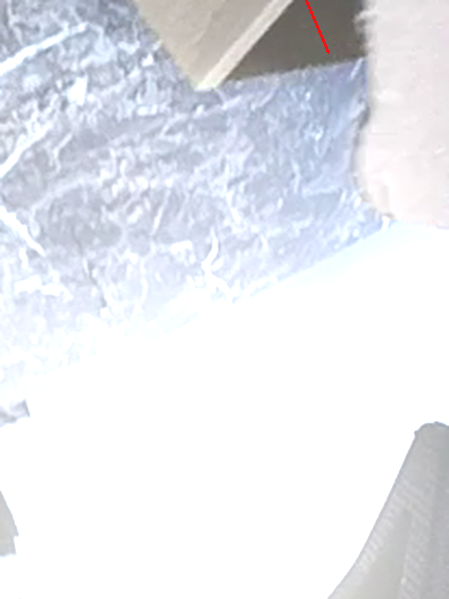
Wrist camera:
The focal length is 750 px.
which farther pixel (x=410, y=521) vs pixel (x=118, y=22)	Pixel (x=118, y=22).
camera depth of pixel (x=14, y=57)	24.7 cm.
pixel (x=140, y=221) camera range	43.6 cm.
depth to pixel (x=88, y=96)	29.1 cm.
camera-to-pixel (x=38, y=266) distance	42.7 cm.
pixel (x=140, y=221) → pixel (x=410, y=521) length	33.8 cm.
